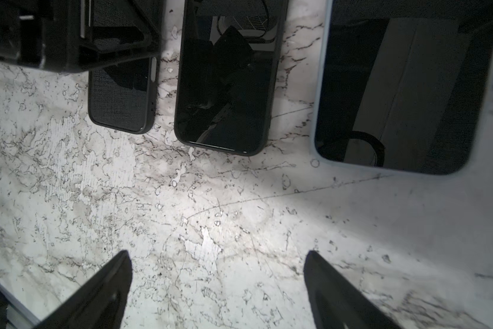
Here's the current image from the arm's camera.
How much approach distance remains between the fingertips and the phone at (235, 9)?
9.8 cm
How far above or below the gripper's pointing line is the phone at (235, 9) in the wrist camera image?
10.6 cm up
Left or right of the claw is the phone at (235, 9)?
right
